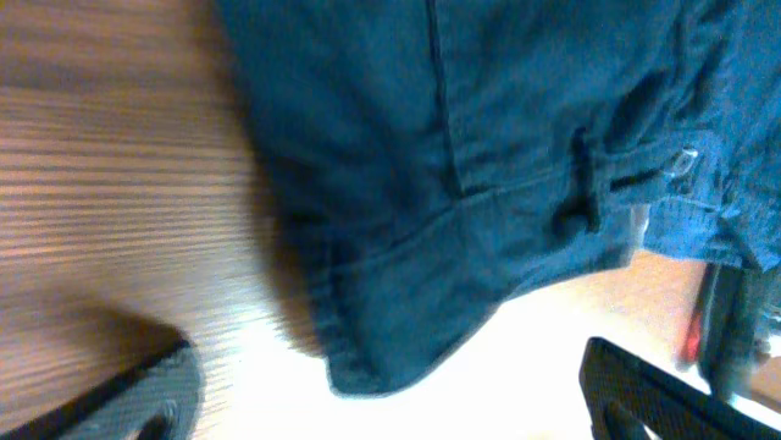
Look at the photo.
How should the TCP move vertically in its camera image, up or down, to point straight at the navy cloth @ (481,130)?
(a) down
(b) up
(b) up
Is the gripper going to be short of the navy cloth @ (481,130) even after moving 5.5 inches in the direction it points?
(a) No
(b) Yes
(a) No
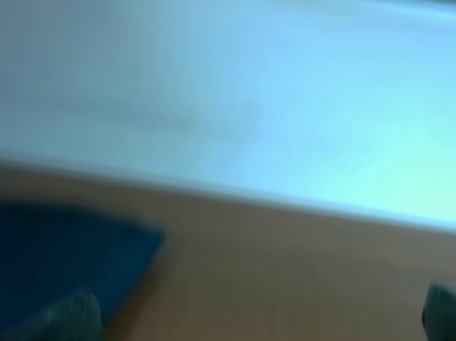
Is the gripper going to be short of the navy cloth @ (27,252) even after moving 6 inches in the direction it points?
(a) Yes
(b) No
(a) Yes
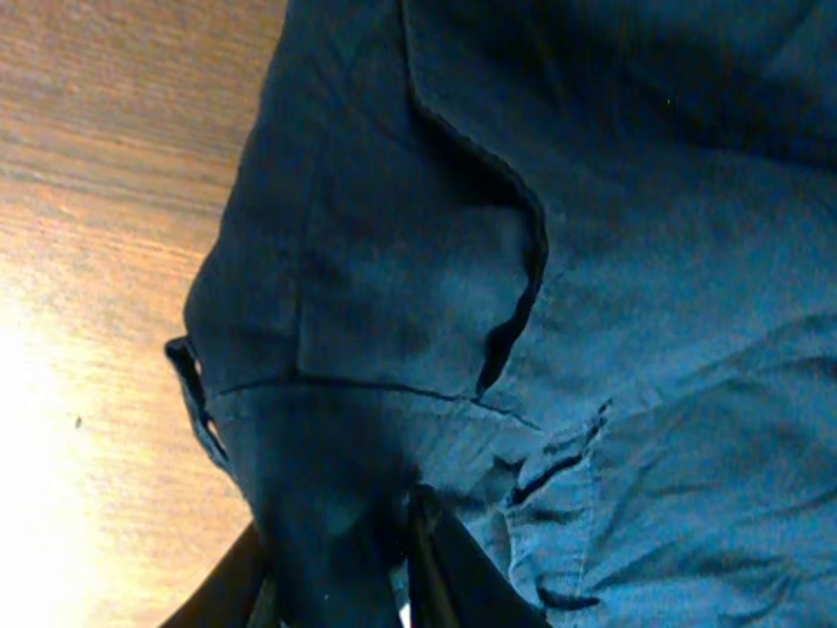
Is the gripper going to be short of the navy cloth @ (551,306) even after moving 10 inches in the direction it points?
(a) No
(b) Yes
(a) No
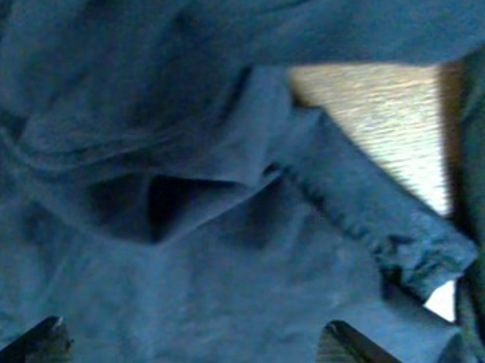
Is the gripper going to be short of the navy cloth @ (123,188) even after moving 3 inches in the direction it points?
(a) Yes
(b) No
(a) Yes
